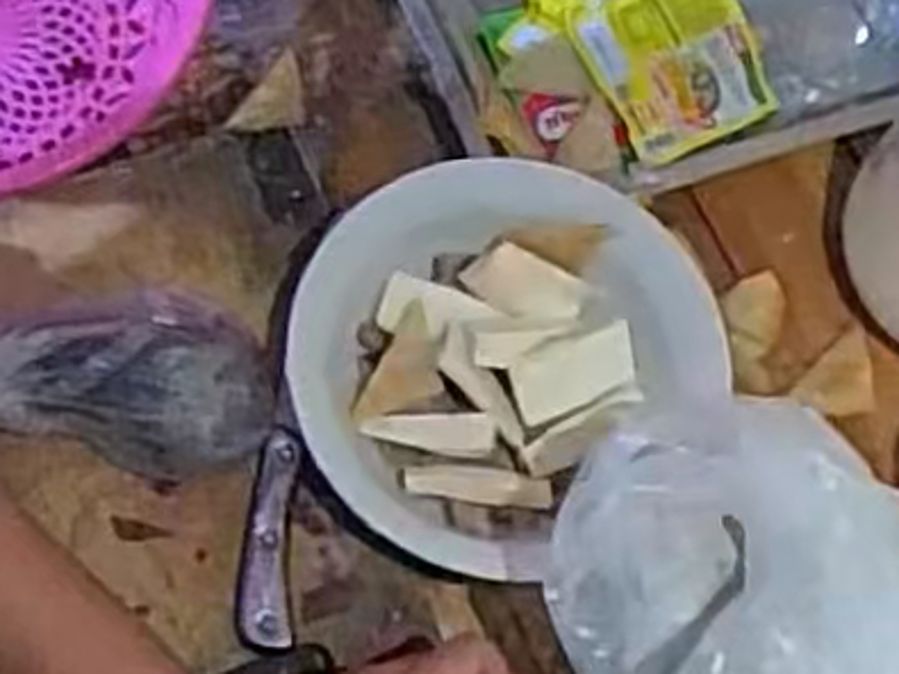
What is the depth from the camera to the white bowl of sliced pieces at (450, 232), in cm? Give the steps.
Opposite edges: (343, 506), (646, 208)
Actual span across the view ≈ 19.2 cm
Apparent span = √((646 - 343)² + (506 - 208)²) = 425 px
Focal length ≈ 1460 px
Depth = focal length × actual span / apparent span = 1460 × 19.2 / 425 = 66.0 cm
